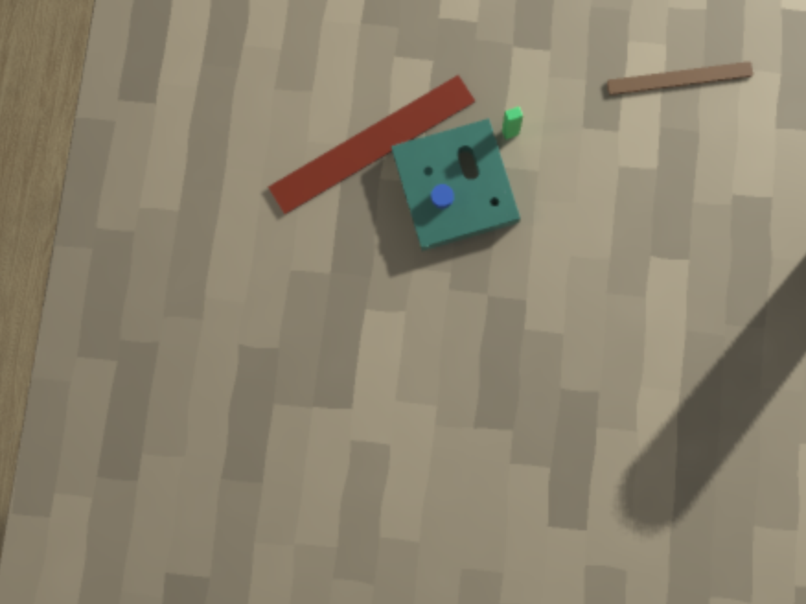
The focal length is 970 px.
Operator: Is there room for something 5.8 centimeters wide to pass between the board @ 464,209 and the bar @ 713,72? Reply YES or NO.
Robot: YES
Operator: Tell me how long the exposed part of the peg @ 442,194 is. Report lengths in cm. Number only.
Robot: 1.2
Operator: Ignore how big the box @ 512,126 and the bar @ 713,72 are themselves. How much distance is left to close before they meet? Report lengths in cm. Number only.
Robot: 9.2
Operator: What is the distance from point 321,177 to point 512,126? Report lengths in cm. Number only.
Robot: 18.1
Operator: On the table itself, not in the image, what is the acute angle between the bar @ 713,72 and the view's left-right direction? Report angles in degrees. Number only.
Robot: 7
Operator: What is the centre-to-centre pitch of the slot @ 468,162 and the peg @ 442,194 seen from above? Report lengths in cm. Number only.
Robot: 4.0
